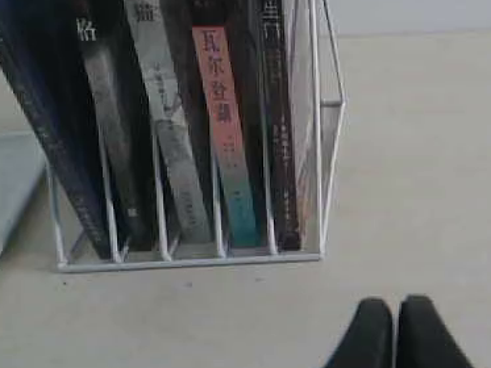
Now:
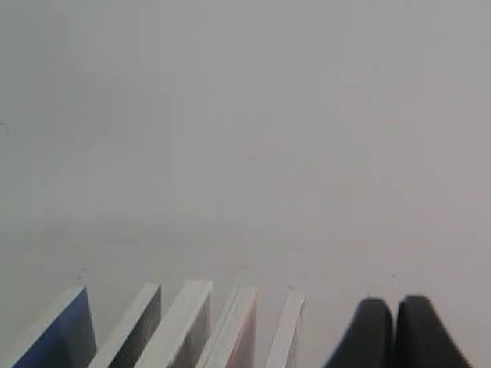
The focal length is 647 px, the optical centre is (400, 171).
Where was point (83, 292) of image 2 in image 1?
out of view
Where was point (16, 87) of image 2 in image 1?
out of view
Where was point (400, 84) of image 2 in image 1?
out of view
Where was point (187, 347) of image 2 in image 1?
out of view
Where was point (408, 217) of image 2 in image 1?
out of view
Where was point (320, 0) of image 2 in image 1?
out of view
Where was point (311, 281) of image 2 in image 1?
out of view
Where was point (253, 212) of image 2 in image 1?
out of view
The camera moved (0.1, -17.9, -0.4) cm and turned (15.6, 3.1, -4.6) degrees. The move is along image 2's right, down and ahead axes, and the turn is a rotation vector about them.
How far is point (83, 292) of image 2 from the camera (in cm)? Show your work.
Same point in image 1: out of view, so can't triangulate
Estimated depth: about 43.5 cm
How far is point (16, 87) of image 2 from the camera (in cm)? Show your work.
Same point in image 1: out of view, so can't triangulate
Estimated depth: about 57.8 cm
